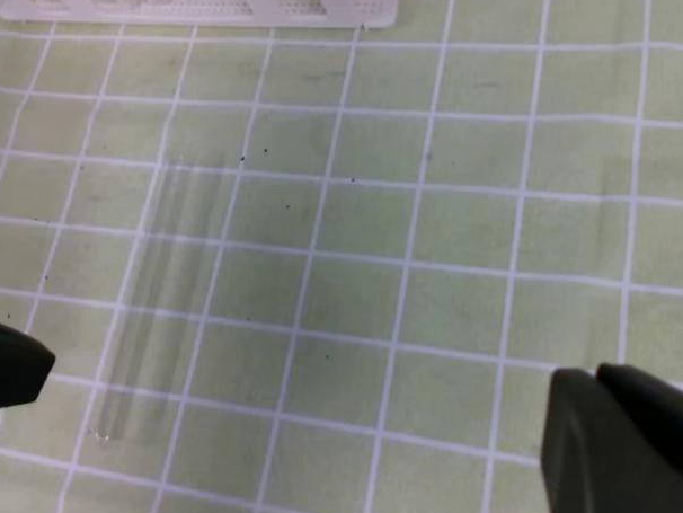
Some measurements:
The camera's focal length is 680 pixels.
Question: Which is the more distant of the spot at (x=642, y=20) and the spot at (x=520, y=452)? Answer in JSON.
Answer: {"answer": "spot at (x=642, y=20)"}

Question: Which is the more distant of the spot at (x=86, y=170) and the spot at (x=299, y=353)? Answer in JSON.
Answer: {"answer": "spot at (x=86, y=170)"}

Question: How far from the camera would you say the spot at (x=400, y=80) is, in centimeters? No need to be exact. Answer in JSON.
Answer: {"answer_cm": 36}

Question: For this image, determine the depth of the spot at (x=405, y=150). [centimeters] No need to be exact. Answer in JSON.
Answer: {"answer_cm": 34}

Question: Does the gap between the lens and the spot at (x=94, y=237) exceed 83 centimetres? Answer in JSON.
Answer: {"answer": false}

Question: need distance the spot at (x=400, y=80) to the spot at (x=405, y=150)
[centimeters] No need to be exact. Answer in JSON.
Answer: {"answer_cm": 4}

